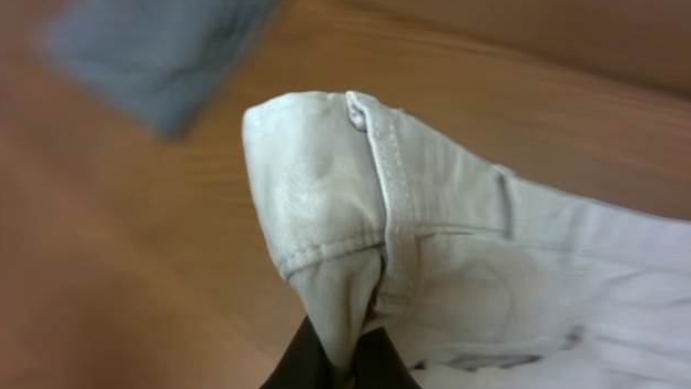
(1) Which is farther from the spot the photo was taken from, the spot at (586,257) or the spot at (102,190)?
(A) the spot at (586,257)
(B) the spot at (102,190)
Solution: B
(2) In terms of distance from the camera, does the spot at (33,356) exceed the spot at (144,57)?
(A) Yes
(B) No
Solution: B
(3) How much distance separates the camera from the spot at (178,51)?
(A) 8.4 in
(B) 4.4 in
(C) 16.2 in
Solution: C
(4) Based on this photo, what's the distance between the spot at (144,57) and the spot at (586,257)?
(A) 34.7 in
(B) 12.0 in
(C) 20.4 in
Solution: C
(5) Depth to the spot at (415,31), please.
(A) 60.9 in
(B) 16.1 in
(C) 25.1 in
(D) 39.1 in
Solution: B
(6) Please determine how far apart the spot at (124,252) and the spot at (415,31) are.
(A) 27.8 in
(B) 48.0 in
(C) 9.4 in
(D) 16.1 in
Solution: D
(7) For this image, determine the depth of the spot at (124,252).
(A) 15.5 in
(B) 28.5 in
Solution: A
(8) Tell me the distance between the spot at (178,51) and the spot at (102,190).
(A) 5.2 in
(B) 7.6 in
(C) 11.0 in
(D) 16.1 in
Solution: B
